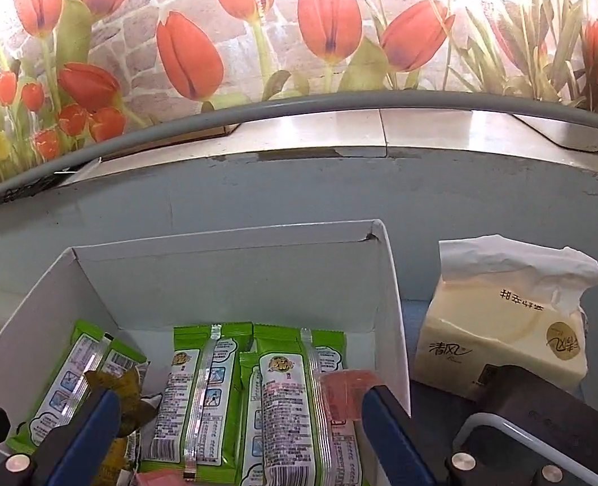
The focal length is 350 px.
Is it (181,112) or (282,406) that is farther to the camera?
(181,112)

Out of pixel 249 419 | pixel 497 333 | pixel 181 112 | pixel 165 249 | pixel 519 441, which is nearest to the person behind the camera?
pixel 519 441

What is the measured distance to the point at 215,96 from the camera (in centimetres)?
33.3

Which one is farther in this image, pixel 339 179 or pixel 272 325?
pixel 339 179

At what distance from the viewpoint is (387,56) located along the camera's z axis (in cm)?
29.5

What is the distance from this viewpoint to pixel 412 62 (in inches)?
11.65

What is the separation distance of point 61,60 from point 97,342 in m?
0.329

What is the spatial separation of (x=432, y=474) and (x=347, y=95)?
325 millimetres

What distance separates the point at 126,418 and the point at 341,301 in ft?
0.668

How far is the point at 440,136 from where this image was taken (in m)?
0.364

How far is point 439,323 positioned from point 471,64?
0.256 metres

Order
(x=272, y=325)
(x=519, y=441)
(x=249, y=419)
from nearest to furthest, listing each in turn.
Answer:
(x=519, y=441) < (x=249, y=419) < (x=272, y=325)

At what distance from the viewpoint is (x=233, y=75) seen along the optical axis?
1.044 feet

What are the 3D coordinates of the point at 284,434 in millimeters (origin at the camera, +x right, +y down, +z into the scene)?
(-6, 121, 198)

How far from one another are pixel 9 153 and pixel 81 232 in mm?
187

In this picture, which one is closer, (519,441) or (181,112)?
(519,441)

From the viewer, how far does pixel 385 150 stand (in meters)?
0.351

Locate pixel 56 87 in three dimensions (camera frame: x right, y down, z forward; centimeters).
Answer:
(-28.0, -20.7, 31.9)

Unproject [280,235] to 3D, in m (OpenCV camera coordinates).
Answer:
(-0.013, -0.006, 0.257)

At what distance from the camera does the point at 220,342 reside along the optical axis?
0.980 ft

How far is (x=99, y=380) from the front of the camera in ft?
0.788

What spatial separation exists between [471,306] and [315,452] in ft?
0.469

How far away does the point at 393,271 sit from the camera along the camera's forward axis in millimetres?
196
